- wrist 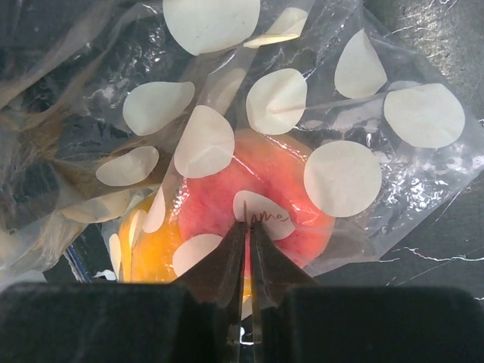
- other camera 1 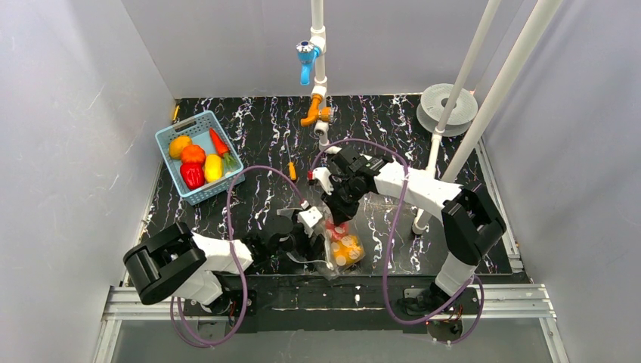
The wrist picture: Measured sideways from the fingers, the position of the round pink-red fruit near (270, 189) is 1.0cm right.
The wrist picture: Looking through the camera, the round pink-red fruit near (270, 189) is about 13.4cm away.
